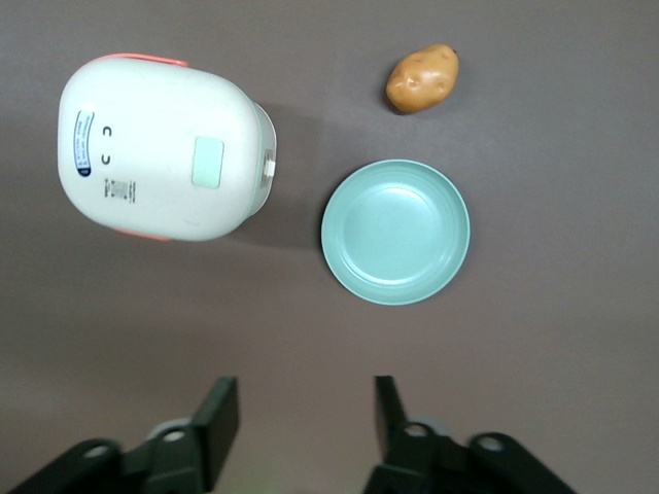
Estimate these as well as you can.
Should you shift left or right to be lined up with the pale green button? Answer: Left.
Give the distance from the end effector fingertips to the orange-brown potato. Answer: 0.412 metres.
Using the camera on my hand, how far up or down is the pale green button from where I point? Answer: Up by 0.115 metres.
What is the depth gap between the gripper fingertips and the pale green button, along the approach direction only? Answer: 0.217 metres.
